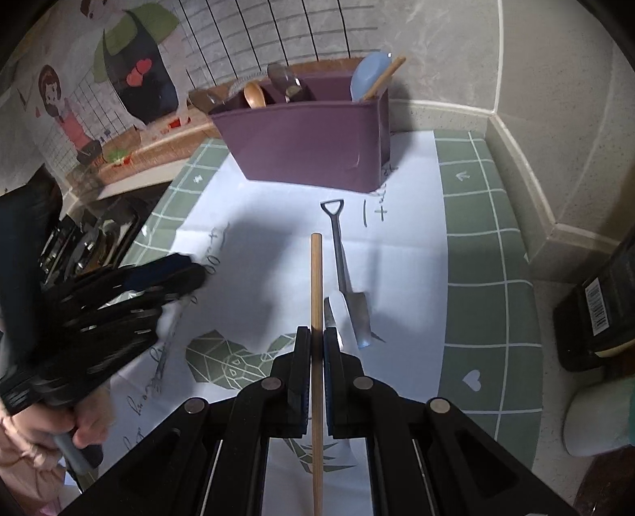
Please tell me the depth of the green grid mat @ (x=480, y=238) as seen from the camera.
179 millimeters
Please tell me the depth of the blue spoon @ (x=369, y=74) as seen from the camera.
189 millimeters
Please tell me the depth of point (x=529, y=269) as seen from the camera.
144 millimeters
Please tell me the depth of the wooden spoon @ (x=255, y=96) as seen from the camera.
250 millimeters
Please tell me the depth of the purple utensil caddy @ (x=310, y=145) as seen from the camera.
223 millimeters
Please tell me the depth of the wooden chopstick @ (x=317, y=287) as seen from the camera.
125 millimeters
